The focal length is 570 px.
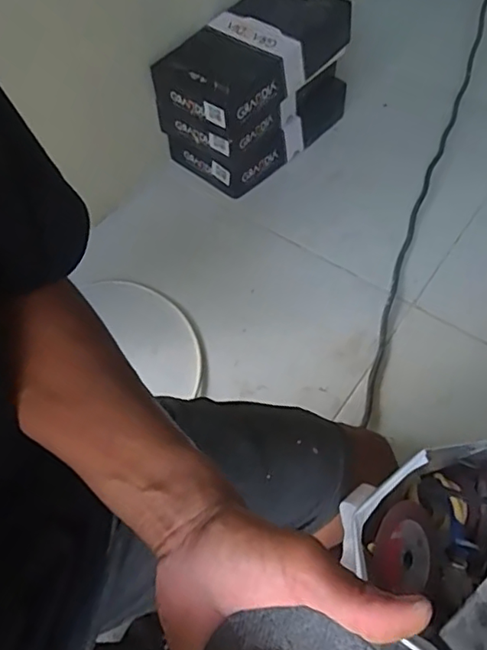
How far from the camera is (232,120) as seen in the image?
0.819 m

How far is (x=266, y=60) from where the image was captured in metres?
0.825

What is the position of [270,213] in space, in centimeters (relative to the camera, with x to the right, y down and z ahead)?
(4.4, -18.7, 95.2)

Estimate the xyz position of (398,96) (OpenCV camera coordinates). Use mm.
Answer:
(295, -435, 1076)

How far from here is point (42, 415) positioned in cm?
35.0

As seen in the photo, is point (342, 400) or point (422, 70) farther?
point (422, 70)

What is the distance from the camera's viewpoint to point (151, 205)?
38.18 inches

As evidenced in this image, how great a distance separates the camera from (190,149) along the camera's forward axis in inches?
37.51

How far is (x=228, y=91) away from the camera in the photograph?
0.796 metres

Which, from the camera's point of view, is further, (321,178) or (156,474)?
(321,178)

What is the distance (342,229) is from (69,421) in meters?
0.663

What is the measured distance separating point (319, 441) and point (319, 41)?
0.648 metres

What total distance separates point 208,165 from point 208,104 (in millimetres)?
152

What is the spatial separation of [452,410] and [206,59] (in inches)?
23.79

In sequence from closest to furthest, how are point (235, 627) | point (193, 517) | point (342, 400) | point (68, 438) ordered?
point (235, 627)
point (193, 517)
point (68, 438)
point (342, 400)

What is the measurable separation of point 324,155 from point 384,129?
133 mm

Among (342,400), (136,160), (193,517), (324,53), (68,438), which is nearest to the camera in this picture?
(193,517)

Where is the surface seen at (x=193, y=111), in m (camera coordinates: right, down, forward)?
(-0.076, -0.321, 0.848)

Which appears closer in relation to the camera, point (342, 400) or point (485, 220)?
point (342, 400)

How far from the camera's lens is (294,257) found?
0.896m

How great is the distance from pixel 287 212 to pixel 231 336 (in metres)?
0.258

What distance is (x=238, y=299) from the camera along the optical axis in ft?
2.801

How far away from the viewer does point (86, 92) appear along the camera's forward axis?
0.949 meters
